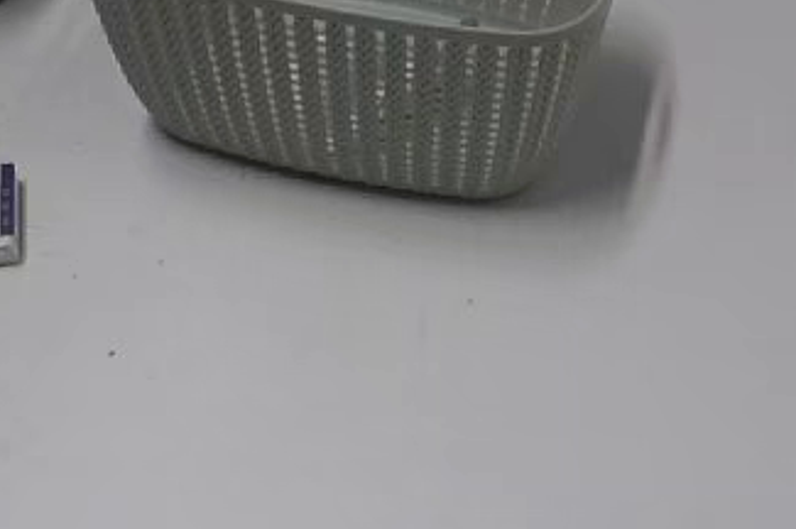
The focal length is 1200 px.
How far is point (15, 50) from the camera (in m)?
0.539
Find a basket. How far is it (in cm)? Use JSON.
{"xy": [358, 25], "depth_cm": 41.9}
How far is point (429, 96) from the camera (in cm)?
44.1
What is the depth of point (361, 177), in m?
0.485
